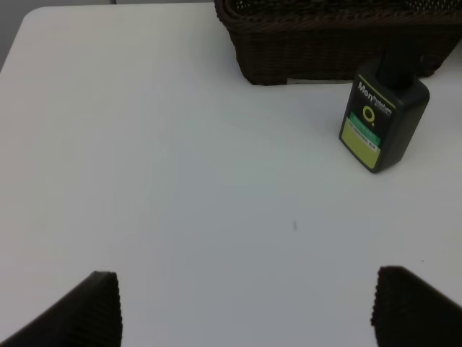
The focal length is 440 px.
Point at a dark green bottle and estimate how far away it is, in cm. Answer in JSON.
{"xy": [382, 119], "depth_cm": 38.3}
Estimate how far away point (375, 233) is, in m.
0.40
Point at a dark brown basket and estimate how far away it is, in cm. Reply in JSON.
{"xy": [317, 50], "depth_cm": 47.5}
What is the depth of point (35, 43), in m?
0.57
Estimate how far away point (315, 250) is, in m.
0.39
